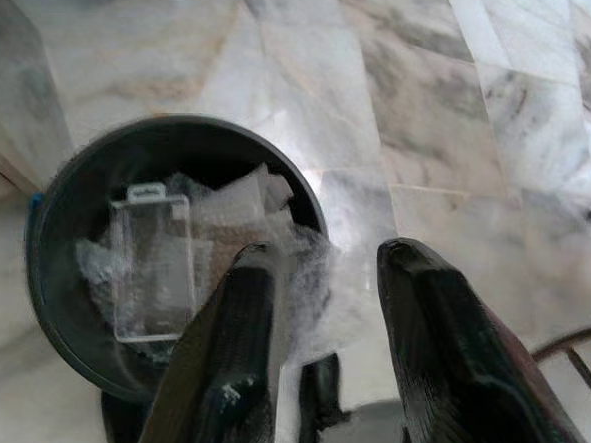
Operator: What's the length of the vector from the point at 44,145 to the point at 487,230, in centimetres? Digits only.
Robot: 85.7
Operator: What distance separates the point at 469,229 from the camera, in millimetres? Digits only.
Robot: 864
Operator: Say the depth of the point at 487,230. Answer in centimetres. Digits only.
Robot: 87.8
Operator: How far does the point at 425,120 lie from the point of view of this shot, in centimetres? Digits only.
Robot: 88.8
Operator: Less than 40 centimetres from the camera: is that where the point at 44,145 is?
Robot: Nope
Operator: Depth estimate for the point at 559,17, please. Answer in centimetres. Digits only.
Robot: 109.2
